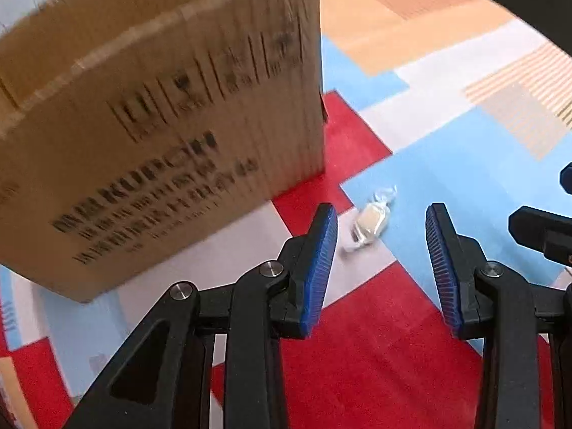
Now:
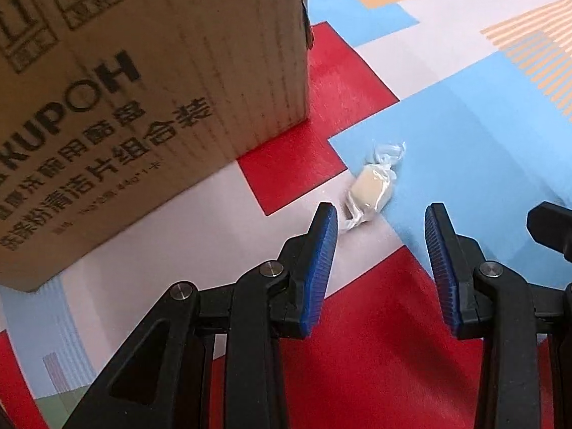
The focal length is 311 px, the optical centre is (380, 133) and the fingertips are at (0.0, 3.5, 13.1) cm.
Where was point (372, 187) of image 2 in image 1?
[372, 218]
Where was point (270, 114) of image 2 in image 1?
[298, 167]
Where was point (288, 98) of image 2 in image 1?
[310, 156]
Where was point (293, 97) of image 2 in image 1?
[314, 155]
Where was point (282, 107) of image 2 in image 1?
[306, 162]
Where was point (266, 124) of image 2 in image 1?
[294, 174]
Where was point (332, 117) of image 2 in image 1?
[342, 167]
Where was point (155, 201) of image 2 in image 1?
[211, 230]
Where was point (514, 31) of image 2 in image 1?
[492, 85]
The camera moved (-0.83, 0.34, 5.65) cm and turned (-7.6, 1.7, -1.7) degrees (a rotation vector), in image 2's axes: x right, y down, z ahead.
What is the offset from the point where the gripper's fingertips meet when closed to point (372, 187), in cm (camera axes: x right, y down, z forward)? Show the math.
Same point in image 1: (372, 218)
Lens distortion: too large to triangulate
Depth by eye ≈ 13.9 cm
Right of the camera = (x - centre x) × depth / focal length = (372 - 380) × 13.9 / 311 = -0.4 cm
Down from the camera = (y - centre y) × depth / focal length = (187 - 133) × 13.9 / 311 = 2.4 cm
Offset = (right, down, depth) - fingertips = (-0.4, 2.4, 13.9) - (0.0, 3.5, 13.1) = (-0.4, -1.1, 0.8) cm
Would the fingertips close on that exact spot? maybe
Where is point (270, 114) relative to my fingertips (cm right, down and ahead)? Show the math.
Same point in image 1: (298, 167)
Lens distortion: too large to triangulate
Depth by eye ≈ 13.4 cm
Right of the camera ≈ -5.0 cm
Down from the camera ≈ -0.9 cm
Offset = (right, down, depth) - fingertips = (-5.0, -0.9, 13.4) - (0.0, 3.5, 13.1) = (-5.0, -4.4, 0.3) cm
Would the fingertips close on that exact spot? no
